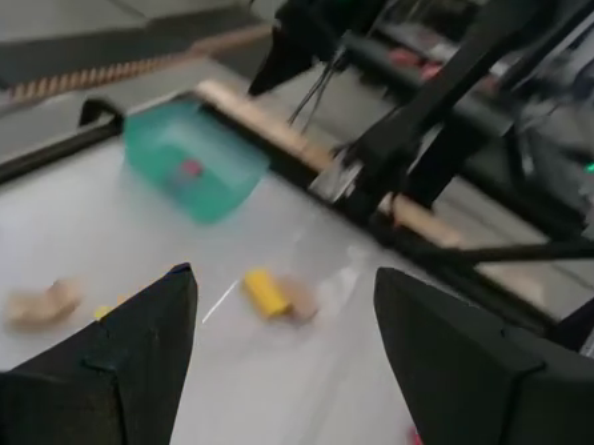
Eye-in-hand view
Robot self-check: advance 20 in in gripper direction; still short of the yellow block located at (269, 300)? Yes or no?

no

